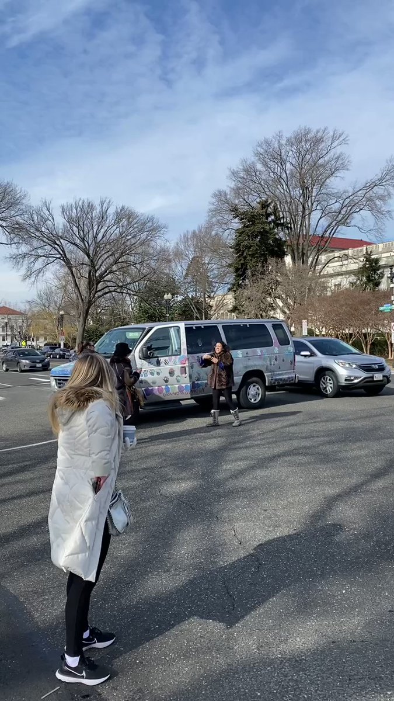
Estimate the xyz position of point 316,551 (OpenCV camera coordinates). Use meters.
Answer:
(0.96, 1.61, 4.57)

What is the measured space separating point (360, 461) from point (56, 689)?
5.45m

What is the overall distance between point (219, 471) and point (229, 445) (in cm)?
166

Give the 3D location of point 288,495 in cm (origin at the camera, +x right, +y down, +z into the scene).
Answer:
(98, 155, 609)

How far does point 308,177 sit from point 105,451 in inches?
1822

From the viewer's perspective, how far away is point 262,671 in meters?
2.98

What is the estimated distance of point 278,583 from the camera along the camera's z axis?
4000 mm

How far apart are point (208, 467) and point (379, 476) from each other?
2133 millimetres

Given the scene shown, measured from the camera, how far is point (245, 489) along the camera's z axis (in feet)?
21.0

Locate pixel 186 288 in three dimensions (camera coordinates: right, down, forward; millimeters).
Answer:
(-1002, -5928, 54438)

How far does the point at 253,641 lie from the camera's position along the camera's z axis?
3.27 m

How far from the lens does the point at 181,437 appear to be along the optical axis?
9.84m

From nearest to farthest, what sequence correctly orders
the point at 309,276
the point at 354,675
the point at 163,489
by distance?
1. the point at 354,675
2. the point at 163,489
3. the point at 309,276

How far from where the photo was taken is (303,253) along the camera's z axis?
47.4 metres

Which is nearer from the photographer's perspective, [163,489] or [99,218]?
[163,489]

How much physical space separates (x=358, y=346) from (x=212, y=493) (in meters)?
35.4

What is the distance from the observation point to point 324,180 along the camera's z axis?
46.0 m

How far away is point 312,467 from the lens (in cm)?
729

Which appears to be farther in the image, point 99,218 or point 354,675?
point 99,218

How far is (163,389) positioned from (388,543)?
23.2 ft

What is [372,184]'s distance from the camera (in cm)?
4672

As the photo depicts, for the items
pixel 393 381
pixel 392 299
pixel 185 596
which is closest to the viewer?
pixel 185 596
